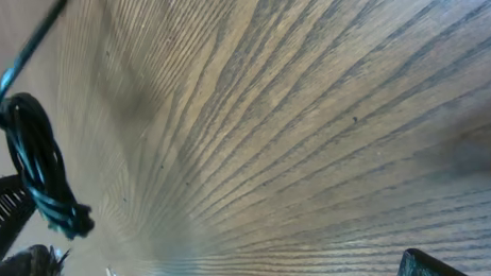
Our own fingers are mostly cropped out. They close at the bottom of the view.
[request] How far laterally do the gripper fingers have to travel to be aligned with the coil located at (38, 167)? (Unit: mm) Count left as positive.
[reply] +117
[request] Along the gripper's forward direction, how far do the fingertips have left to the coil located at (38, 167)? (Unit: mm)
[reply] 109
